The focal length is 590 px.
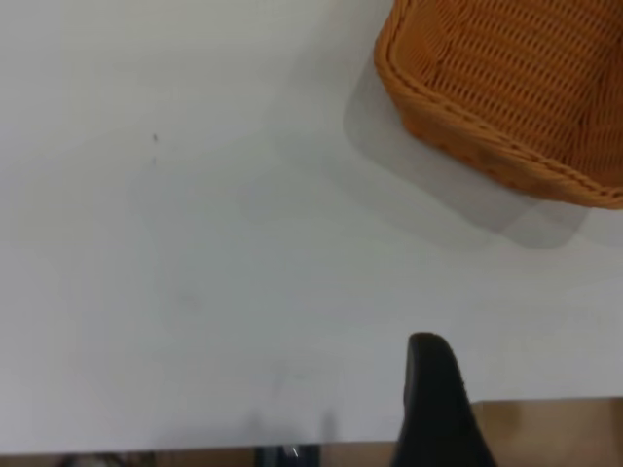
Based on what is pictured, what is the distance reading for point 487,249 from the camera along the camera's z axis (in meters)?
0.448

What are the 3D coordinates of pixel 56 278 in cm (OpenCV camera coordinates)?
(-18.4, 2.7, 42.3)

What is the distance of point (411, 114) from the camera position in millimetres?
417

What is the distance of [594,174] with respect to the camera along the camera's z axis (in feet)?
1.423

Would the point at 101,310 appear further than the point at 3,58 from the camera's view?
No

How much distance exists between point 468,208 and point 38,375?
0.328m

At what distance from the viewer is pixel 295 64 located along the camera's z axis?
0.490 metres

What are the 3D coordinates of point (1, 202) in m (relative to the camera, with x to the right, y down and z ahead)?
(-0.231, -0.027, 0.438)

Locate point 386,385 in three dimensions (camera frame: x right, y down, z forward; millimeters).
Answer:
(47, 101, 412)

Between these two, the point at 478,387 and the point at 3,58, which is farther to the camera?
the point at 3,58

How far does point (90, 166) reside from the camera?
0.451 m

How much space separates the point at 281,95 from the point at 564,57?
0.762 feet

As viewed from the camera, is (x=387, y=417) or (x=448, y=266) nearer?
(x=387, y=417)

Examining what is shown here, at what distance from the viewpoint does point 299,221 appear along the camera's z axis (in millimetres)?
447

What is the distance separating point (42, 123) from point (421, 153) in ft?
0.960

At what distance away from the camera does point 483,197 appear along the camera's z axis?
0.462 m

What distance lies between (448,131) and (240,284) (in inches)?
7.10

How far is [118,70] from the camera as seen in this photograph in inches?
18.83

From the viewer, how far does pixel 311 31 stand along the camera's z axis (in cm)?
50.2

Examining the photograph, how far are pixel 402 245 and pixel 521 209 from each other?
0.323 feet

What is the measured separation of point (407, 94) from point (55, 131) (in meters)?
0.269
